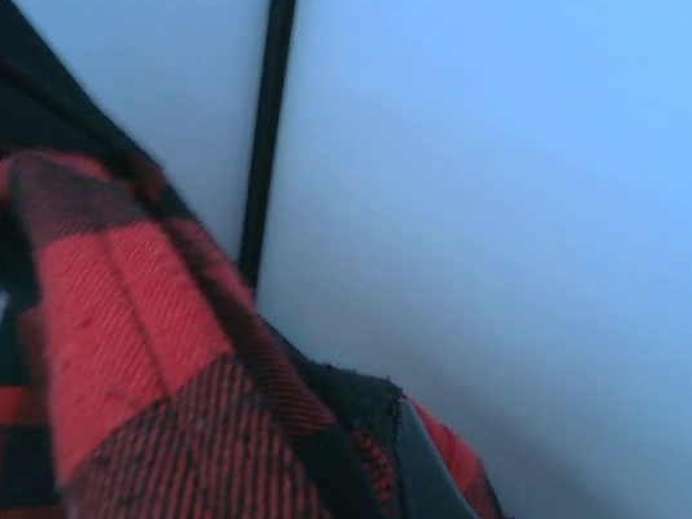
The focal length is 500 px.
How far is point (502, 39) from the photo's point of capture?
475mm

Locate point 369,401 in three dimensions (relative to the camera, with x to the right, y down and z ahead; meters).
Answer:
(0.004, 0.023, 0.083)

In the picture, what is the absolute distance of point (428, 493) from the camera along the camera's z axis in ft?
0.198

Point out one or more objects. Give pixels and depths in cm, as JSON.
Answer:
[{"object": "black frame post", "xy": [277, 98], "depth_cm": 75.1}]

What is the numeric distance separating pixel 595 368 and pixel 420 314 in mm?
209

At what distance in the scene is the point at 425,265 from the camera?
0.593m

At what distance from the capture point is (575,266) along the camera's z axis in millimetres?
458

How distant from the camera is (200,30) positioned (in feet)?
2.151

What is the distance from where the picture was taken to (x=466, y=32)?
50.4 centimetres

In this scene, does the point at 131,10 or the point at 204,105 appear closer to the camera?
the point at 131,10

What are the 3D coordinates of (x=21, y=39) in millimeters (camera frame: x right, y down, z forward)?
(-98, -67, 152)

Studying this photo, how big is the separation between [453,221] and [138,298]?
0.500 meters

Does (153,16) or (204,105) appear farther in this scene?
(204,105)

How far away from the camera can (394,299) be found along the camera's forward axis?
63.8 cm

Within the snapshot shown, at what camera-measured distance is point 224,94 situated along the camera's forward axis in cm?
71.8

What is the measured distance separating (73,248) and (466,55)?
0.499m

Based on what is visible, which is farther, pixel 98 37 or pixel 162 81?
pixel 162 81
